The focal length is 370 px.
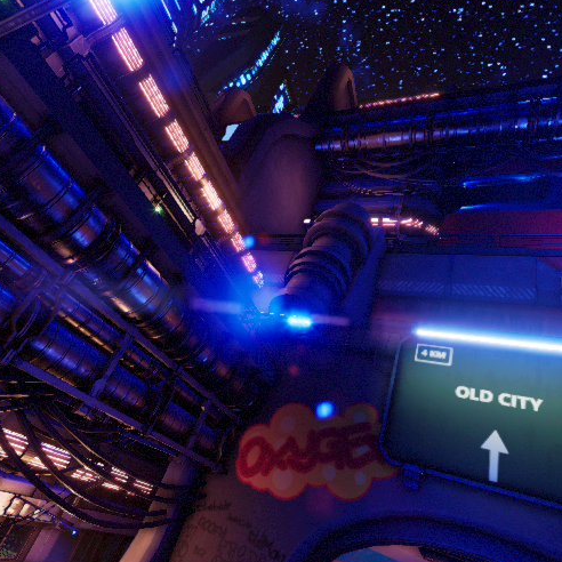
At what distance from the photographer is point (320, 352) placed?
17771mm

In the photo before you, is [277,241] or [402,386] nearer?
[402,386]

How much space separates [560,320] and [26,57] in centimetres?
2130

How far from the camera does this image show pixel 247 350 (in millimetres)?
14854

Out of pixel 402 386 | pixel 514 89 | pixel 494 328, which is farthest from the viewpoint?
pixel 514 89

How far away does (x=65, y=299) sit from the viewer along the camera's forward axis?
387 inches

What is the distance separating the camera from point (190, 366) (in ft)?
42.7

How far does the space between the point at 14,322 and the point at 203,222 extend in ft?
42.8

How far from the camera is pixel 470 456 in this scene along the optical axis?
1239 cm

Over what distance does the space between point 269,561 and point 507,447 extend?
9.57 metres

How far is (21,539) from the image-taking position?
12408mm

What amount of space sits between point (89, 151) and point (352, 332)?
42.7 ft

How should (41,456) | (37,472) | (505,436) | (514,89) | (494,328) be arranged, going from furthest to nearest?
(514,89) → (494,328) → (505,436) → (37,472) → (41,456)

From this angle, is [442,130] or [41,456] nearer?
[41,456]

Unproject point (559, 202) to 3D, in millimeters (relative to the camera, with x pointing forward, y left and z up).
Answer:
(32075, -23829, 6529)

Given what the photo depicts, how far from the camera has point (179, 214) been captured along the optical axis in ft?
60.5

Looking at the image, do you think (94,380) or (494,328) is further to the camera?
(494,328)

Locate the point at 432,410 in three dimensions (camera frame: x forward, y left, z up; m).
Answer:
(13.78, -5.88, -5.08)

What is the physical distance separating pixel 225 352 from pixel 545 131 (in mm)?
33481

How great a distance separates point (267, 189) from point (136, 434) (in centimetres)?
2343

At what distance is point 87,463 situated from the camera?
9.96 metres

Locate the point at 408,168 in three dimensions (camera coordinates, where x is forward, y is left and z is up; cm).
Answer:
(3939, -1329, 1151)

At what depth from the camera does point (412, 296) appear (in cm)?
2050
